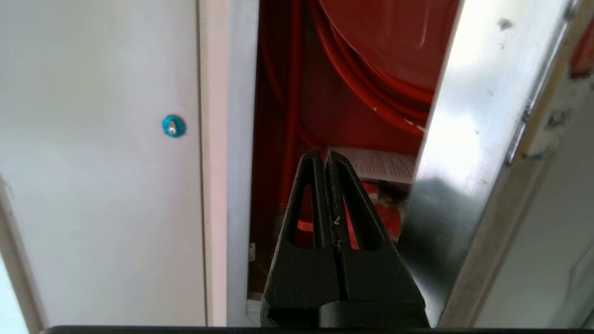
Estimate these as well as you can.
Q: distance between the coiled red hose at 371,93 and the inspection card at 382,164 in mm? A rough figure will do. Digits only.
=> 126
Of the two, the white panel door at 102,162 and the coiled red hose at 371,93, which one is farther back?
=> white panel door
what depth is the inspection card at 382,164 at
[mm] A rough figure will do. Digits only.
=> 533
